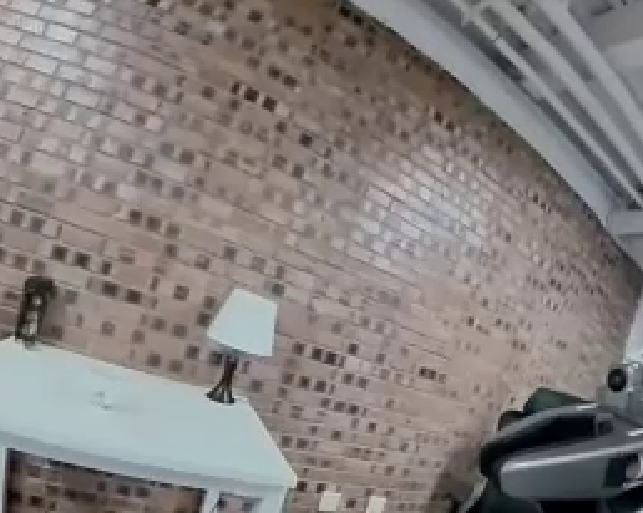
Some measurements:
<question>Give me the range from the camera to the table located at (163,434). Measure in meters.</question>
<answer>Roughly 0.742 meters from the viewpoint.</answer>
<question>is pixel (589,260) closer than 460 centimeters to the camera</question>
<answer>Yes</answer>
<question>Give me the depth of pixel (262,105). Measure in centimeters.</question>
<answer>136.5 centimeters from the camera.</answer>
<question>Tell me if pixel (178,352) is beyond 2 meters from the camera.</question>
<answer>No</answer>
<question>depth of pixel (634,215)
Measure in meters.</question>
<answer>It's 2.072 meters away.</answer>
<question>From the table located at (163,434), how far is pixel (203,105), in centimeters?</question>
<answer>Looks like 105.0 centimeters.</answer>
